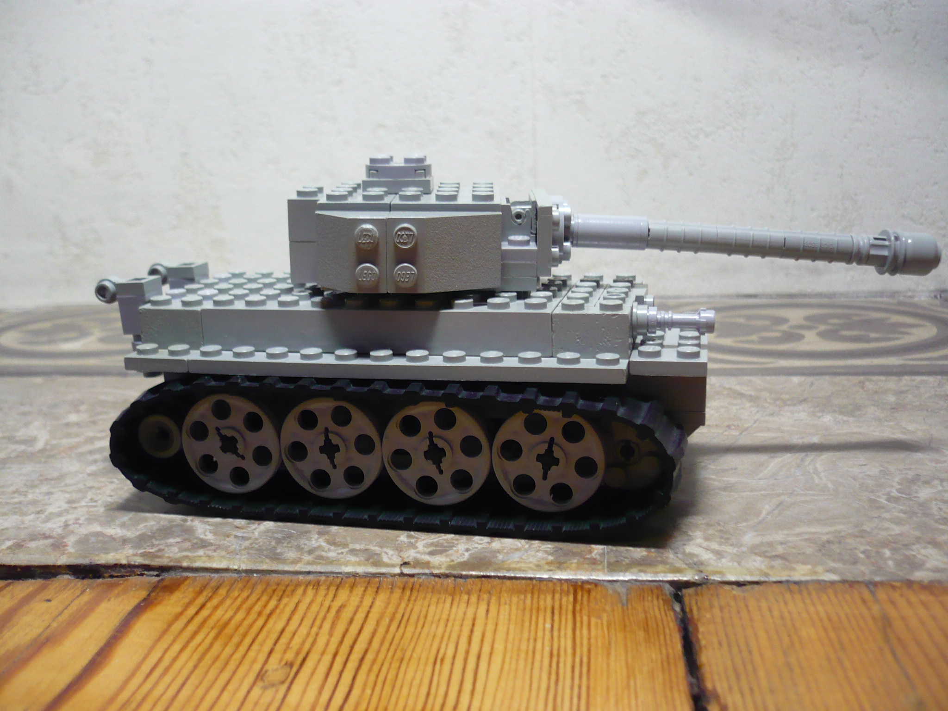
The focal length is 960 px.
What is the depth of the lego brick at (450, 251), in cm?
20.4
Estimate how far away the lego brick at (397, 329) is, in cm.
21.3
